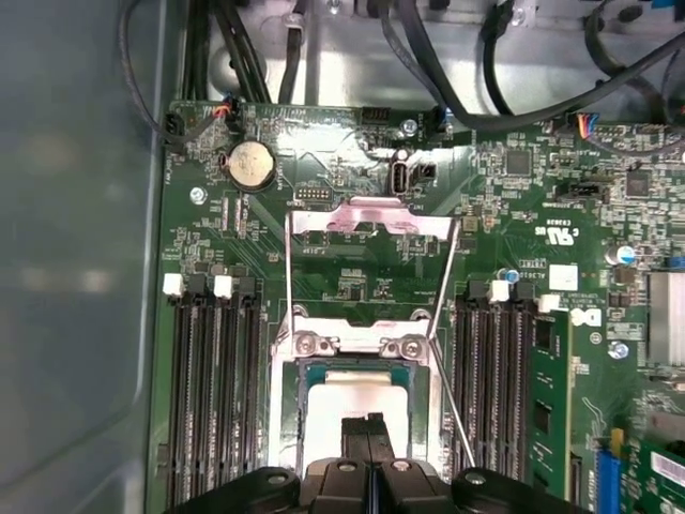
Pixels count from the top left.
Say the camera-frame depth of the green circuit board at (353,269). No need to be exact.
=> The depth of the green circuit board at (353,269) is 0.19 m.
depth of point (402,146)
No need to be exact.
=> Looking through the camera, point (402,146) is about 0.20 m away.
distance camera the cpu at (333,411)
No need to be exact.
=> The photo places the cpu at (333,411) at a depth of 0.18 m.
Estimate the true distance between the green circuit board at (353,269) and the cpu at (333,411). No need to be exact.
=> Straight-line distance, the green circuit board at (353,269) to the cpu at (333,411): 0.06 m.
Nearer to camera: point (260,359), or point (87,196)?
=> Of point (260,359) and point (87,196), nearest the camera position is point (87,196).
